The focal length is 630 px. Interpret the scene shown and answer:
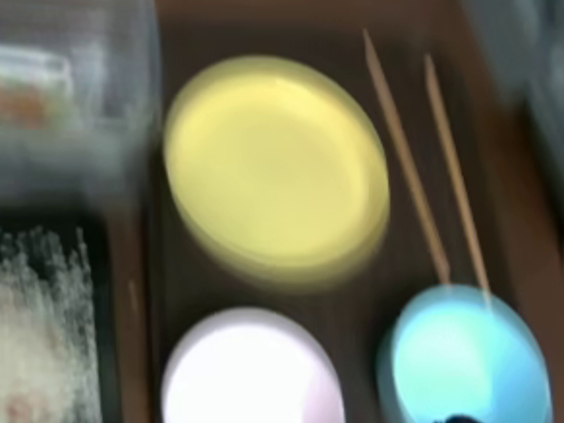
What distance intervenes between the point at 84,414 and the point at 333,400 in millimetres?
167

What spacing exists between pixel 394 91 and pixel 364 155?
8.3 centimetres

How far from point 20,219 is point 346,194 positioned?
0.262 meters

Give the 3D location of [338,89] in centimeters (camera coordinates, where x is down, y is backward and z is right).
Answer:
(-10.6, -57.4, 4.7)

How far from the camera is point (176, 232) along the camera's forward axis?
0.472 m

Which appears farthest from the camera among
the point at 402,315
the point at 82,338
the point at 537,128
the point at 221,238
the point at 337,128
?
the point at 537,128

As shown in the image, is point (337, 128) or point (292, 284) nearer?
point (292, 284)

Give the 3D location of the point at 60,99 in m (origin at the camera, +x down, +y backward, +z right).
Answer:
(-0.084, -0.449, -0.164)

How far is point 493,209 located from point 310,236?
6.96 inches

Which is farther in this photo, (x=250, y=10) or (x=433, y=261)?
(x=250, y=10)

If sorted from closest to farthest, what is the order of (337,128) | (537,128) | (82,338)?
(82,338) < (337,128) < (537,128)

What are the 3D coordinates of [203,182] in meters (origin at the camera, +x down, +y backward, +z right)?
(-0.023, -0.493, -0.063)

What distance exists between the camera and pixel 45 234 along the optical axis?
43.4 centimetres

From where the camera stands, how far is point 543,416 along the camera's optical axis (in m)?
0.460

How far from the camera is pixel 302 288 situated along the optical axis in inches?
19.38

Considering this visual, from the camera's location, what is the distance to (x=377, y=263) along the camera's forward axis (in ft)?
1.721

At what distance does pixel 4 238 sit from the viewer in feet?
1.382

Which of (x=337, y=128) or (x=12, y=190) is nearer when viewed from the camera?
(x=12, y=190)

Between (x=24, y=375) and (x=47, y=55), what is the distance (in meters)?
0.250

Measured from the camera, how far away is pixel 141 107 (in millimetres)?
394

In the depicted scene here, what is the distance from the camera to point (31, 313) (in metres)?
0.409

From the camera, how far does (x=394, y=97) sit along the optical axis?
0.596 metres

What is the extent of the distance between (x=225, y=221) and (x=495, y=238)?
23.8cm
